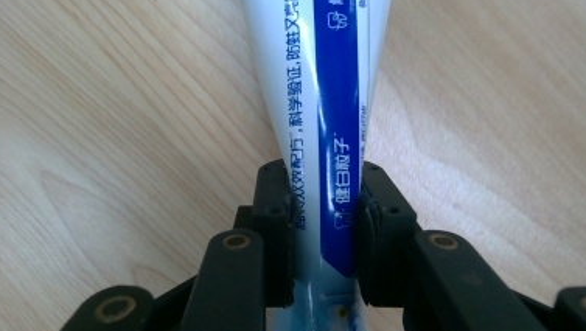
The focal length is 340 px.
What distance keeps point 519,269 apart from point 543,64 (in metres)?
0.085

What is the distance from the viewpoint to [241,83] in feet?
0.464

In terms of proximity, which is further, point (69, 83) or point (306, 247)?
point (69, 83)

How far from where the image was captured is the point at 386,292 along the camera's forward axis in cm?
8.0

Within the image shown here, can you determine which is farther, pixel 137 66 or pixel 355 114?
pixel 137 66

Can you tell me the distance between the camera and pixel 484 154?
5.49 inches

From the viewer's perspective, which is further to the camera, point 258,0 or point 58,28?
point 58,28

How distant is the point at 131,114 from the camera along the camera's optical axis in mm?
142

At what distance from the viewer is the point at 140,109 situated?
142mm

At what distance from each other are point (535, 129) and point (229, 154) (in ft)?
0.416

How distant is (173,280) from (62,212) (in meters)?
0.056

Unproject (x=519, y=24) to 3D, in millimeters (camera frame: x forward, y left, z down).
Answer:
(141, -94, -59)

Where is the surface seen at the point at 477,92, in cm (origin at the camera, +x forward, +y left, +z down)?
(14.0, -7.6, -3.0)

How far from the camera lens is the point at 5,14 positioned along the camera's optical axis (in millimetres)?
145

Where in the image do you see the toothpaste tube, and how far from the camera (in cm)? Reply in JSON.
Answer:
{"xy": [325, 98], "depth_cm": 8.0}

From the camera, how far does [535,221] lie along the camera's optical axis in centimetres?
13.8

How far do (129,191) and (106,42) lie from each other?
6.5 centimetres

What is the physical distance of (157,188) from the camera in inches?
5.55
